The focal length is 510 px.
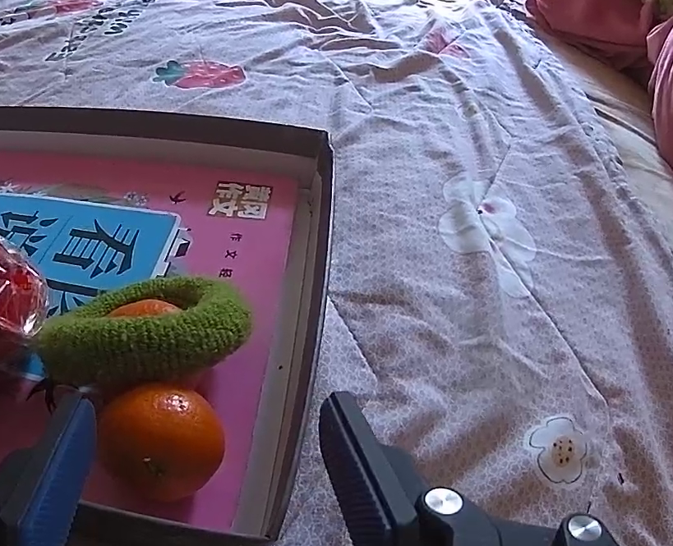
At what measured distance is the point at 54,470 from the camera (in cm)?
7.7

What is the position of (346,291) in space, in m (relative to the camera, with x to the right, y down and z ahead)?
(0.005, 0.008, 0.236)

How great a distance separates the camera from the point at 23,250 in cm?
21.1

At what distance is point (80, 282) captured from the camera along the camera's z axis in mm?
204

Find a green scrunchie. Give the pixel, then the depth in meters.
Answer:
(151, 332), 0.139 meters

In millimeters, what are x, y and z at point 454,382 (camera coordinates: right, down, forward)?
(51, 45, 207)

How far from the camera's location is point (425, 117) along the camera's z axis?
384mm

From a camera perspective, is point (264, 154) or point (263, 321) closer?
point (263, 321)

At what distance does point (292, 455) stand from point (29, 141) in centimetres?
26.7

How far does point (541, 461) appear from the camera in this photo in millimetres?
184

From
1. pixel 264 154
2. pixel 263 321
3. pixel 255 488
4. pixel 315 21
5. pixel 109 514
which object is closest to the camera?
pixel 109 514

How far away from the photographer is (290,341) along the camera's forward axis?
197mm

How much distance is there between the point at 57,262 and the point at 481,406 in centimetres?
20.0

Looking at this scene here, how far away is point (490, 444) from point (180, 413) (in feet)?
0.412

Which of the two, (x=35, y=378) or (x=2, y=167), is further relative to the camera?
(x=2, y=167)

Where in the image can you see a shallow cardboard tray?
(320, 226)

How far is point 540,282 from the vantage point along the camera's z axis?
10.61 inches

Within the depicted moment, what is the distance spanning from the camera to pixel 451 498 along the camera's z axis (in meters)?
0.080

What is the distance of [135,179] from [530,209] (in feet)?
0.821
